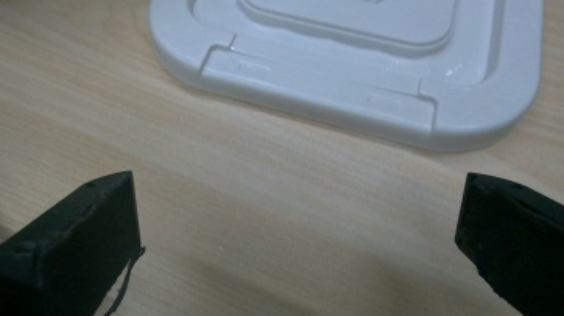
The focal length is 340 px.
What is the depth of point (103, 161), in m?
0.134
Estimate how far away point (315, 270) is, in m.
0.116
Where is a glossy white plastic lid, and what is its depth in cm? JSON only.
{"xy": [404, 63], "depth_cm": 14.5}
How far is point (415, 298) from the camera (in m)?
0.112
